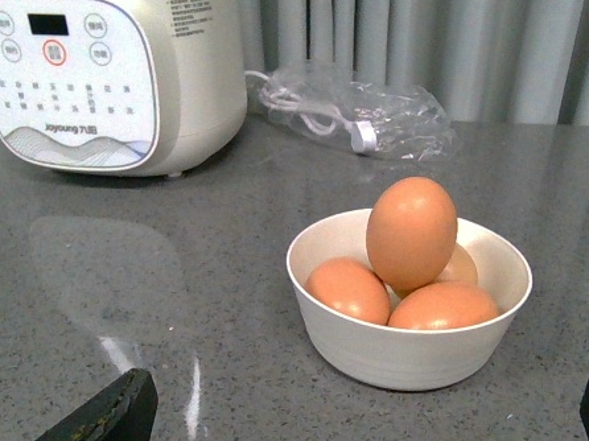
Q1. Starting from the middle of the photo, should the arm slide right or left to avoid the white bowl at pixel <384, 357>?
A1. left

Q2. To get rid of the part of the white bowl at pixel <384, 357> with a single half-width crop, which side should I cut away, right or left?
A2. right

